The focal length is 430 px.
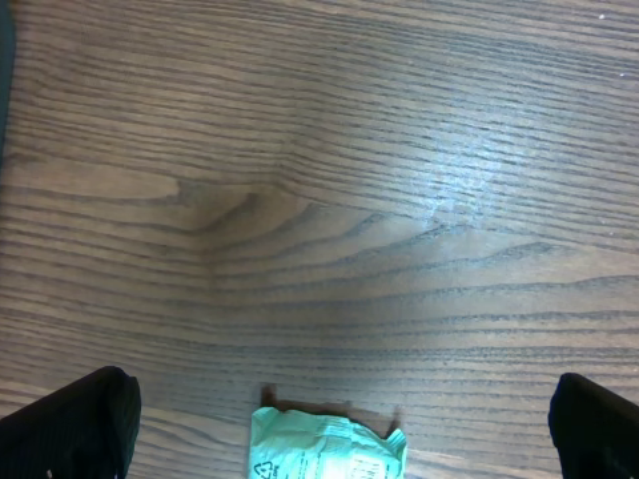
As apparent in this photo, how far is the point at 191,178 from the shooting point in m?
0.22

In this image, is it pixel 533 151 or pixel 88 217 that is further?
pixel 88 217

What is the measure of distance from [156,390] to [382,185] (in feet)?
0.53

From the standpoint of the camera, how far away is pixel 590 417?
79 mm

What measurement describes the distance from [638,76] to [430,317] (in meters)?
0.15

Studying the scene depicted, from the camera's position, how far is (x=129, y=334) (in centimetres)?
23.0

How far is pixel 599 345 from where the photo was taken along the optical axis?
21.1 centimetres

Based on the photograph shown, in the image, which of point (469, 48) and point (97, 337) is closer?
point (469, 48)

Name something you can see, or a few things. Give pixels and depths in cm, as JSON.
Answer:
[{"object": "green packet", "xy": [326, 450], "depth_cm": 20.8}]

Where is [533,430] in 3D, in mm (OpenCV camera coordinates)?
(111, 99, 218)

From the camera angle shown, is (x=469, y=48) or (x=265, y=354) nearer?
(x=469, y=48)

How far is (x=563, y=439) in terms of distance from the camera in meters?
0.09

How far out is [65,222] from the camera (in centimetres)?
22.6

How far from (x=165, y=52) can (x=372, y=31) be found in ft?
0.33

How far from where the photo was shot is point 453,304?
21.4 cm

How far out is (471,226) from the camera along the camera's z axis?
209 mm

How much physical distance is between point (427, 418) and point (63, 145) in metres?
0.23

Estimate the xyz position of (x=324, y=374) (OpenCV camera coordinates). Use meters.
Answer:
(0.003, 0.070, 0.224)
